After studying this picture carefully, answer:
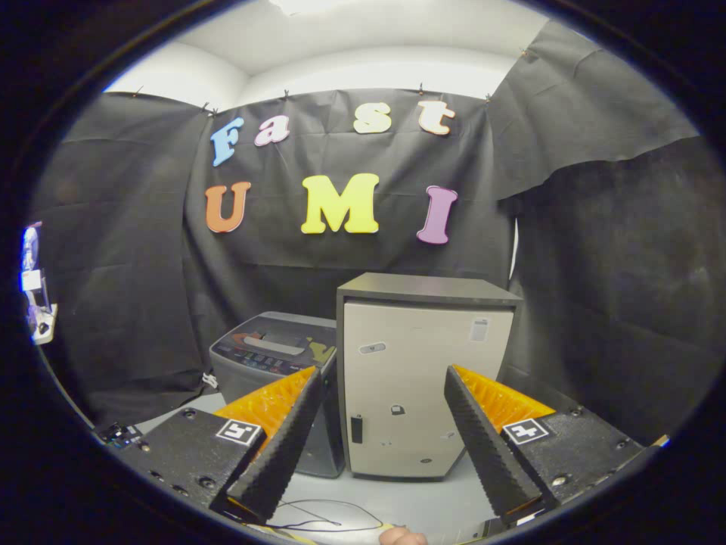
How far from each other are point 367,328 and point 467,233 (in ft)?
1.25

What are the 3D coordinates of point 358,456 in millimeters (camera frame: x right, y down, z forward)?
(-14, 253, 210)

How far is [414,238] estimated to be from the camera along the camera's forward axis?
1.575 ft

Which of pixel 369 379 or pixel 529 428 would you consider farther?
pixel 369 379

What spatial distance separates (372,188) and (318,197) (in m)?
0.11

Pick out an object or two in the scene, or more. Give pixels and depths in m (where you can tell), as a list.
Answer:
- washing machine (274, 356)
- pale cabinet (410, 378): 0.189 m

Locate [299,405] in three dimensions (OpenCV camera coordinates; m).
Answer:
(-0.033, 0.073, 0.099)

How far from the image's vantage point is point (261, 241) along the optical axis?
19.95 inches

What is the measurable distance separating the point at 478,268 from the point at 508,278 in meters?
0.09

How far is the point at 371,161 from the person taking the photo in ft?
1.46

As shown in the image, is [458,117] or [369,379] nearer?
[369,379]

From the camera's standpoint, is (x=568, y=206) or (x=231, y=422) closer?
(x=231, y=422)

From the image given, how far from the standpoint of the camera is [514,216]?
1.489 ft

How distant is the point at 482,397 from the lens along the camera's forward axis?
0.10 m

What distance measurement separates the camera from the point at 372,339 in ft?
0.62

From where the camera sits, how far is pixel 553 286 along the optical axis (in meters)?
0.40

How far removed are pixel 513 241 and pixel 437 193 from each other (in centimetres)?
21.4

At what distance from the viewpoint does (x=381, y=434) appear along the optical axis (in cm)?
20.1
